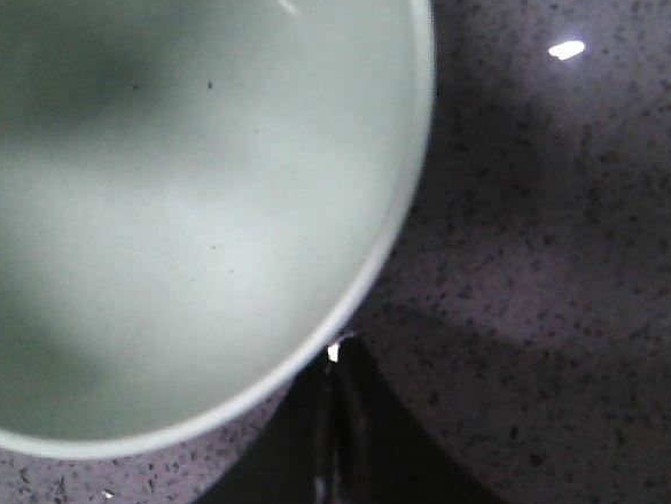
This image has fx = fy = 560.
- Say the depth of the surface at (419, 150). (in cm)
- About 9.0 cm.
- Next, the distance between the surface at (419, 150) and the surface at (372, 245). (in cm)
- About 1.7 cm.
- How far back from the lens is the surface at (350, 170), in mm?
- About 127 mm.
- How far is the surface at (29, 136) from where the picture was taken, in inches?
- About 5.8 in.
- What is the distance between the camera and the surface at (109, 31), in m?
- About 0.150 m.
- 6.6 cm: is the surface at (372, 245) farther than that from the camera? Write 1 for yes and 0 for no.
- 1
